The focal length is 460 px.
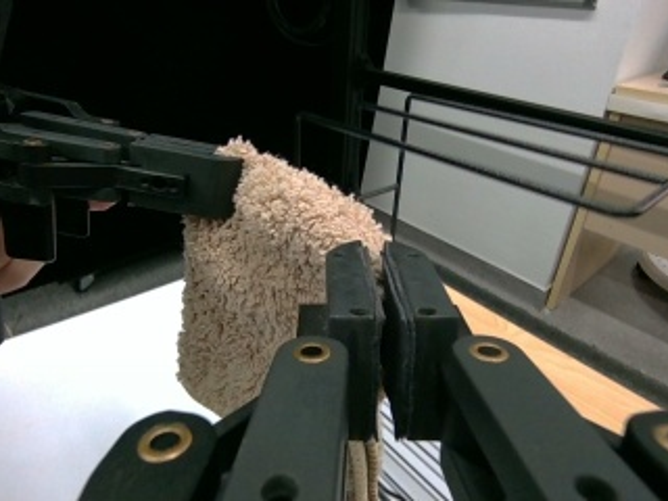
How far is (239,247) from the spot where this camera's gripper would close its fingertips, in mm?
75

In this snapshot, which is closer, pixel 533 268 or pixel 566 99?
pixel 566 99

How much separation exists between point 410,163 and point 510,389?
1765mm

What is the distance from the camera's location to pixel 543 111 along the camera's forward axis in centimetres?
103.4

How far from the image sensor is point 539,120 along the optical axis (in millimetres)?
1047

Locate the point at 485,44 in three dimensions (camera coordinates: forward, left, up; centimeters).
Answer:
(137.1, -46.0, 62.5)

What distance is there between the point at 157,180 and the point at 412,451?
313 millimetres

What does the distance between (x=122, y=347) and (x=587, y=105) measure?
50.41 inches

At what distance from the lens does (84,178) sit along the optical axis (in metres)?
0.153

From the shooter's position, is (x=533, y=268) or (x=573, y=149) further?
(x=533, y=268)

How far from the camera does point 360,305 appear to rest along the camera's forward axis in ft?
0.264

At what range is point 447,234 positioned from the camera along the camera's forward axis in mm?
1741

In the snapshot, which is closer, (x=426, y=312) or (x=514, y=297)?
(x=426, y=312)

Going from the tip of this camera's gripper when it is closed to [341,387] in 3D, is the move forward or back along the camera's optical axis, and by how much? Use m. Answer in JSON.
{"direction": "back", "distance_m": 0.051}

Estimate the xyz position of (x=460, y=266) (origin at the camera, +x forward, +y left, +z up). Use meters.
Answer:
(1.730, -0.481, -0.060)

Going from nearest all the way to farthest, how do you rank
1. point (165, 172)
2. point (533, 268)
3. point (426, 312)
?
1. point (426, 312)
2. point (165, 172)
3. point (533, 268)

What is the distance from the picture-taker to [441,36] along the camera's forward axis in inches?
57.88

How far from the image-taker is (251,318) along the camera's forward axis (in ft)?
0.574

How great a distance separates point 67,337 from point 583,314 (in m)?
1.566

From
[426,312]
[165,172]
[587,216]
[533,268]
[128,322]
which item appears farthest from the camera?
[533,268]

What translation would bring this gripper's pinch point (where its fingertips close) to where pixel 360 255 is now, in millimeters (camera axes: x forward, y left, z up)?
(-6, 3, 5)

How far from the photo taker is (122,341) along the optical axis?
47.3 cm

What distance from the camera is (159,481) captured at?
1.90 inches

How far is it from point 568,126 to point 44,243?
1.078 m

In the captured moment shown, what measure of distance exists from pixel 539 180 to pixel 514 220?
163 millimetres

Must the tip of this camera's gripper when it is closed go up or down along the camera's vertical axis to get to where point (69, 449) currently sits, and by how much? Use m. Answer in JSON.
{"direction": "down", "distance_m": 0.155}

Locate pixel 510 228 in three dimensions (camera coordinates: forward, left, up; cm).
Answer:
(154.3, -60.0, 7.5)
